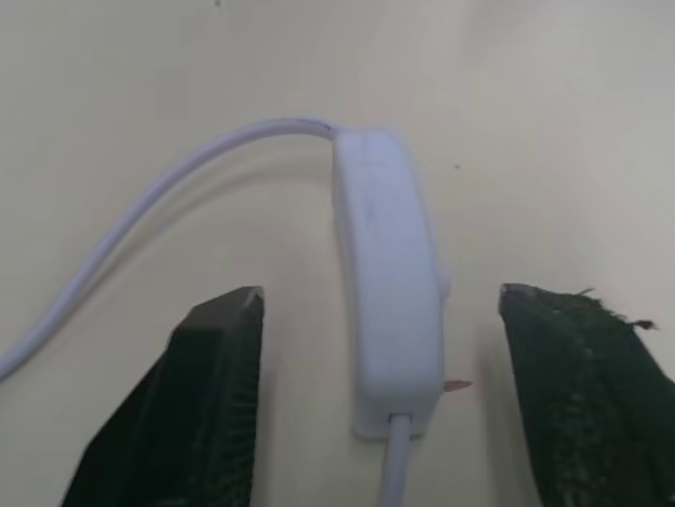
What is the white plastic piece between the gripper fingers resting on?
It is resting on a pale, flat surface.

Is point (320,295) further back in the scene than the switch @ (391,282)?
Yes

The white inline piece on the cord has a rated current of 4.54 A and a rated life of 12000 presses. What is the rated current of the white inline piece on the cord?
Its rated current is 4.54 A.

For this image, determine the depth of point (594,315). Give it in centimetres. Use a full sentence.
Point (594,315) is at a depth of 8.4 centimetres.

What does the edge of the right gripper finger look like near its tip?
Rough and frayed

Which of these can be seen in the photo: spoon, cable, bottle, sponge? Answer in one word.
Cable

